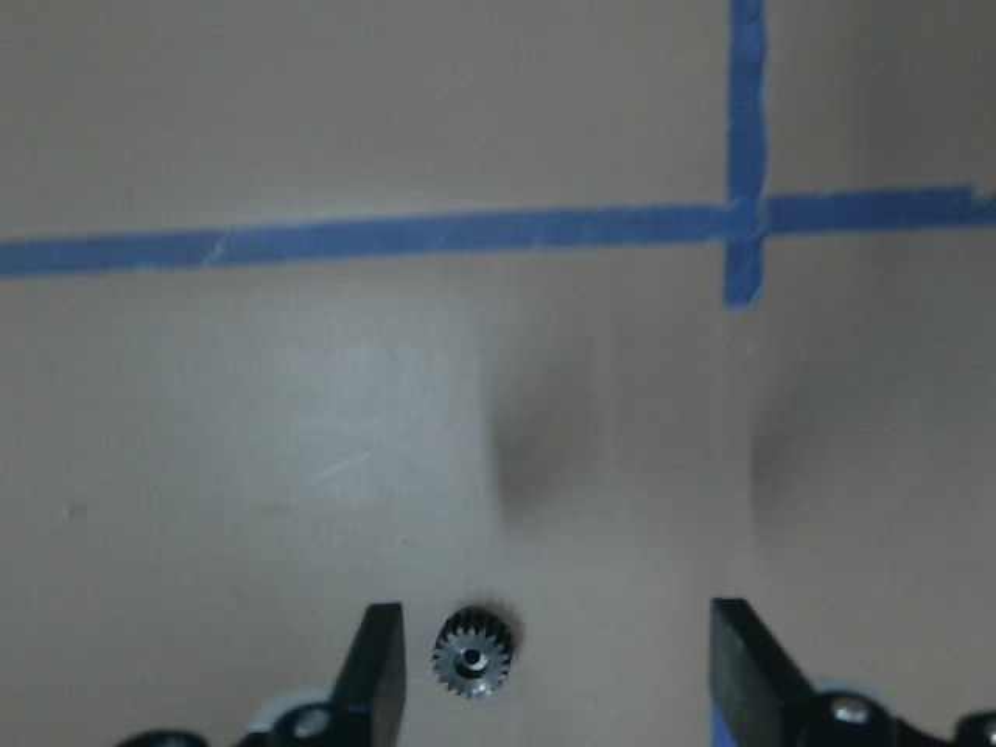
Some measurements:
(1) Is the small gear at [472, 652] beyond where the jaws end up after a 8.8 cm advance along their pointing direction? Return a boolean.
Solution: False
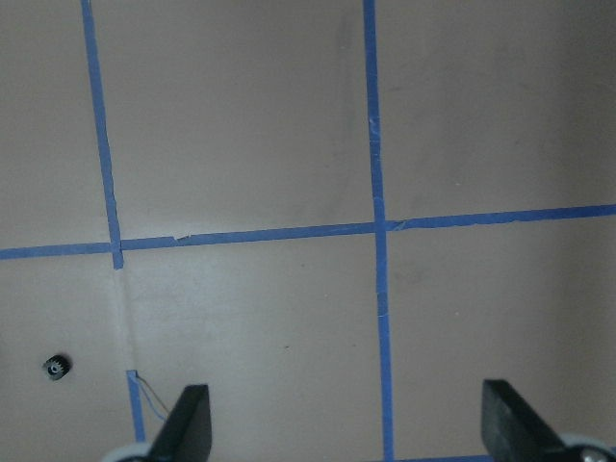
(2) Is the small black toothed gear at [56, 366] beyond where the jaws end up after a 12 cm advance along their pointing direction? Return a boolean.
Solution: True
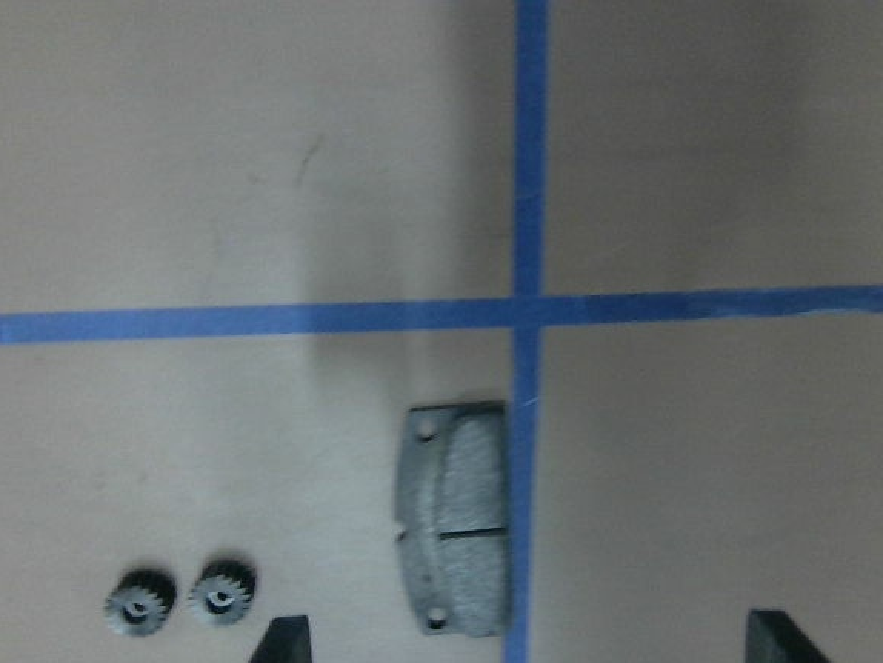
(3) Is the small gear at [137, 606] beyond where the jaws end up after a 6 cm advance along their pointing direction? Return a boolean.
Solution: True
